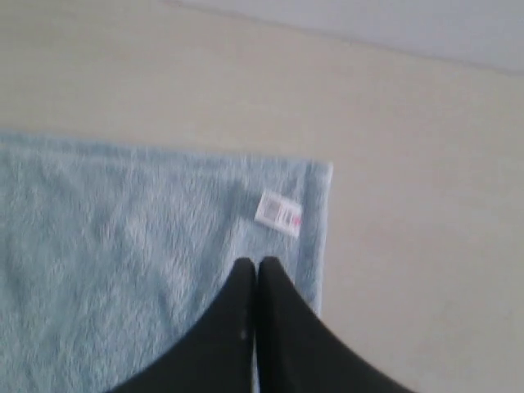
Input: Is the label at pixel x=279, y=212 small enough across to fit a 3 in opening?
[A] Yes
[B] No
Output: A
Input: Now find how far the towel at pixel x=123, y=237 is from the label at pixel x=279, y=212.
[A] 3.1 in
[B] 5.7 in
Output: B
